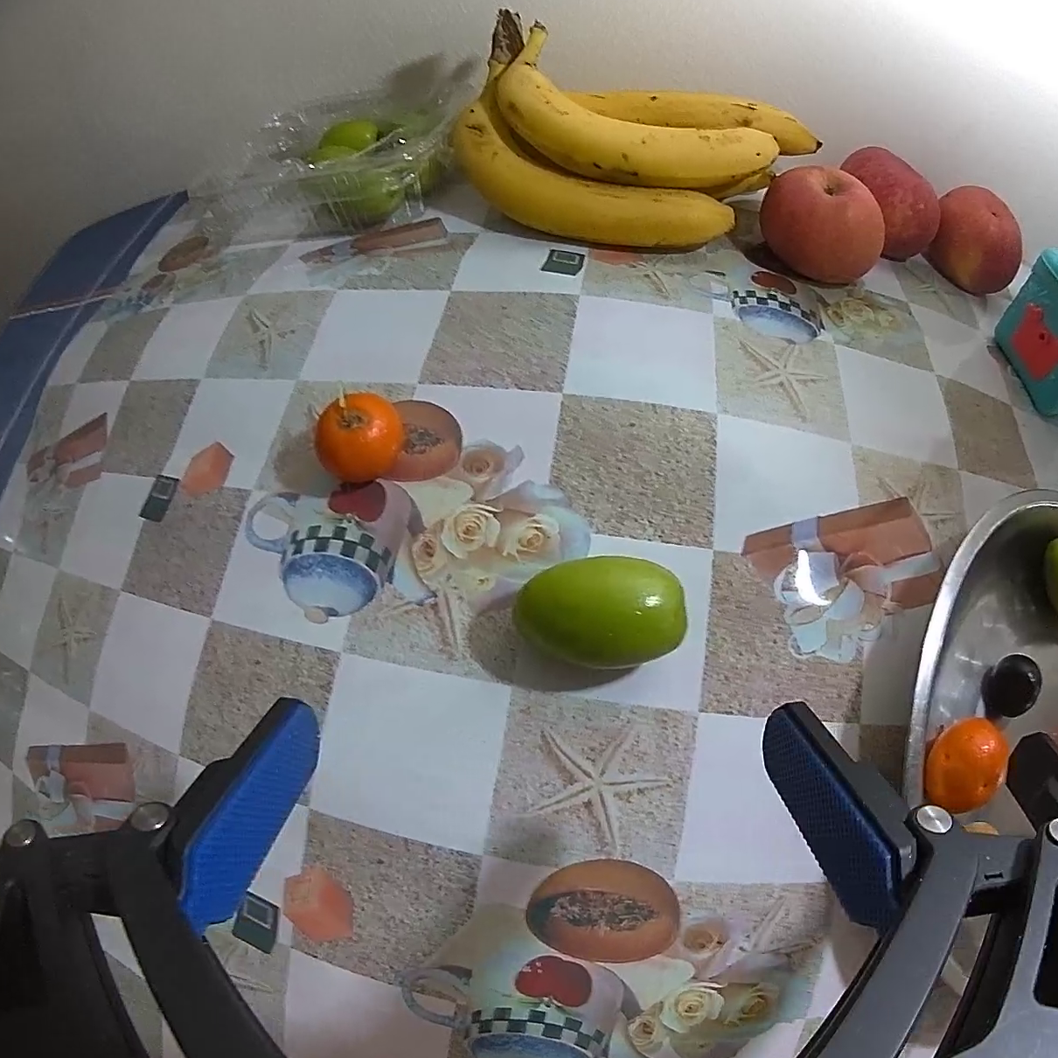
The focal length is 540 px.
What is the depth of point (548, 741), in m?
0.179
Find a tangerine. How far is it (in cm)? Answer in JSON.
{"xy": [359, 437], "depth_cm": 19.7}
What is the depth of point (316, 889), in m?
0.159
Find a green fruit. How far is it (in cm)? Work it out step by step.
Pixel: (600, 612)
Endpoints: (513, 612), (687, 612)
Span in the image = 687 - 513 = 174 px
Actual span ~ 5.6 cm
Depth = focal length * actual span / span in the image = 540 * 5.6 / 174 = 17.4 cm
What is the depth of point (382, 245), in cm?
28.0
